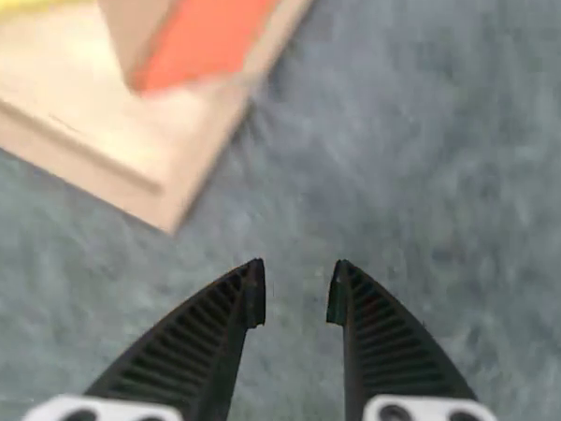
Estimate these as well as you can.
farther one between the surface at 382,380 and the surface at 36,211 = the surface at 36,211
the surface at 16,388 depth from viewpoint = 15.7 cm
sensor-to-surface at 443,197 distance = 16.8 cm
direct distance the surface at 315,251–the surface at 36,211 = 10.2 cm
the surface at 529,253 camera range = 17.3 cm
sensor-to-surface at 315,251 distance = 16.4 cm
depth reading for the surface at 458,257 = 17.0 cm
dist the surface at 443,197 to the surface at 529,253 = 4.5 cm
